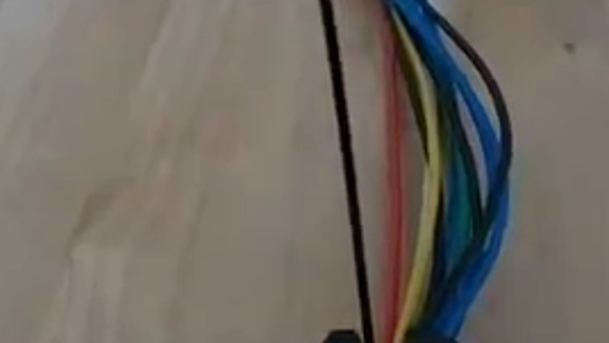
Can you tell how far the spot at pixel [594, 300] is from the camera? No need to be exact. I'd say 15 cm.
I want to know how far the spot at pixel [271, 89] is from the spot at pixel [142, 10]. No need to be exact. Around 5 cm, point to point.
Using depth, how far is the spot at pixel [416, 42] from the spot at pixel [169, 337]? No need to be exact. The distance is about 11 cm.
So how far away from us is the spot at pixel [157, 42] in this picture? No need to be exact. Estimated at 20 cm.
